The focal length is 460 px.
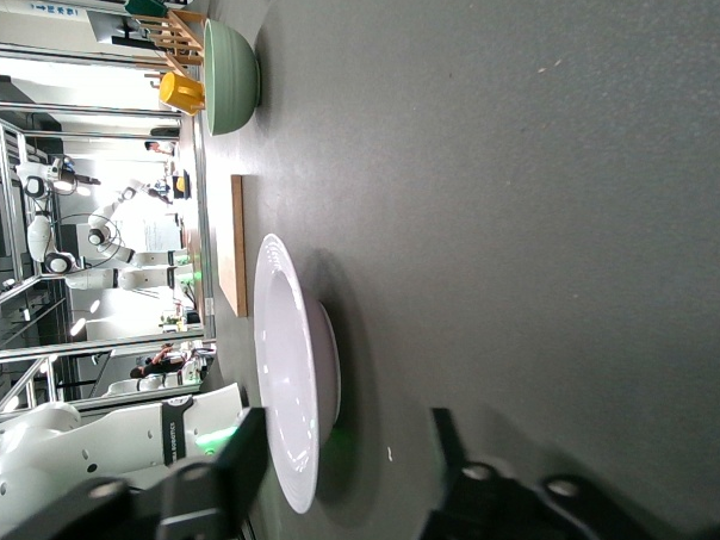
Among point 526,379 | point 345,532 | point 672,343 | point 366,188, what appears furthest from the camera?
point 345,532

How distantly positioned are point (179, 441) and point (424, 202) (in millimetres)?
772

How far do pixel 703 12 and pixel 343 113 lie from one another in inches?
8.84

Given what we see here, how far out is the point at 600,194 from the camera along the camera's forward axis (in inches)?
4.92

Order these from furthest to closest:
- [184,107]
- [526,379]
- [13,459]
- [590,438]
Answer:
[184,107], [13,459], [526,379], [590,438]

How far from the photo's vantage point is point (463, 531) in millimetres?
85

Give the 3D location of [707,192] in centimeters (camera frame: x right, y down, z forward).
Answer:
(7.6, -1.7, 9.9)

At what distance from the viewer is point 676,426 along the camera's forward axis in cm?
10.9

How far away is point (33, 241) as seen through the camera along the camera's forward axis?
7.899 ft

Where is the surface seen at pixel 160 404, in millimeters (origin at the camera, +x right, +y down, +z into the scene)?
(-368, 249, 850)

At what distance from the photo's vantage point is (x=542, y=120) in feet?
0.469

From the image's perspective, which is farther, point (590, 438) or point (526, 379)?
point (526, 379)

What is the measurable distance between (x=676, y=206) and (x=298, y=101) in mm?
347

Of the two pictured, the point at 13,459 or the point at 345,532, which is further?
the point at 13,459

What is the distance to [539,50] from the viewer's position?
142mm

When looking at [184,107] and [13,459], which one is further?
[184,107]

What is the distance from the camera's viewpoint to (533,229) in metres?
0.149

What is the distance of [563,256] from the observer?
0.455 ft

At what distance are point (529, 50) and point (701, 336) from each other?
9.8cm

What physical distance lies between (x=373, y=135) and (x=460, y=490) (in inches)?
7.93

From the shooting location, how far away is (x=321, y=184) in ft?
1.168

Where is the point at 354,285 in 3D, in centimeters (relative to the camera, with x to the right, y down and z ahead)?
(-0.3, 1.0, 30.3)

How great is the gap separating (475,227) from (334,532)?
1.002 ft
